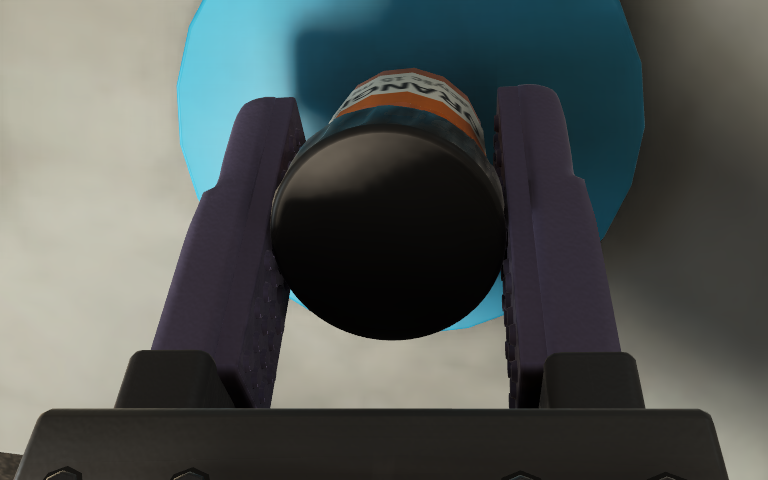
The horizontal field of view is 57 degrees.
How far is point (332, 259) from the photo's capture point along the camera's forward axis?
0.10 metres

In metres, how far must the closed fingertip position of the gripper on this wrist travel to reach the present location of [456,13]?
0.03

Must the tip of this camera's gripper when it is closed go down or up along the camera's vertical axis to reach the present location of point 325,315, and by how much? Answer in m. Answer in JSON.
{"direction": "down", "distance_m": 0.032}

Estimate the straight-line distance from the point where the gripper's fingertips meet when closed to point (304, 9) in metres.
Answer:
0.04

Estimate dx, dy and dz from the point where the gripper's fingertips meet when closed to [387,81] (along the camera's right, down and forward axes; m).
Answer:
(-0.002, -0.008, 0.000)

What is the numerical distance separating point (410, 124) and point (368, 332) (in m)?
0.03

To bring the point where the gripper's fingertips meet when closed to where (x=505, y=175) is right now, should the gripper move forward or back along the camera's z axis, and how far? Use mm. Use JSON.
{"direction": "back", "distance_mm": 22}

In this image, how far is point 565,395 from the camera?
80 mm

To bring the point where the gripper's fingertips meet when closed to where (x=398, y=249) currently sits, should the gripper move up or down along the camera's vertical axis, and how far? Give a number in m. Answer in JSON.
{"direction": "down", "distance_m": 0.022}

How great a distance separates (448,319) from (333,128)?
3.3 cm

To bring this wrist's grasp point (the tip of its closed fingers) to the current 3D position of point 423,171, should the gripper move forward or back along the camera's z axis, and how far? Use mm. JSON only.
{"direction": "back", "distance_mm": 31}

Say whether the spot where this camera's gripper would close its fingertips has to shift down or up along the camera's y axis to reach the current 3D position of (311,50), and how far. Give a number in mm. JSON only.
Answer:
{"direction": "up", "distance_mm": 18}

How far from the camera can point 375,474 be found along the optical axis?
0.07 meters

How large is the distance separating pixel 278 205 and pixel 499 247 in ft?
0.10

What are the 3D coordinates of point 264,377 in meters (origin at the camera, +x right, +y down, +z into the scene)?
(-0.017, 0.019, 0.101)

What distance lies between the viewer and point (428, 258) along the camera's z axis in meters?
0.10

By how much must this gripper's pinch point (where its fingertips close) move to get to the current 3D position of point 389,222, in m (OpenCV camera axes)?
(-0.002, 0.018, -0.028)

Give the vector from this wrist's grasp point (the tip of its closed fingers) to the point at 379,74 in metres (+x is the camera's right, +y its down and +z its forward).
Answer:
(-0.004, -0.012, 0.010)

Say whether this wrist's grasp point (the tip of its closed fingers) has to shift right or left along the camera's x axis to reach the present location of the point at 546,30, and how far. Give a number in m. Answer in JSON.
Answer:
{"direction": "right", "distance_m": 0.029}

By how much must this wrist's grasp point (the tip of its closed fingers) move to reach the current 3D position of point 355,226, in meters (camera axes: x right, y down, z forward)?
(-0.007, 0.019, -0.027)
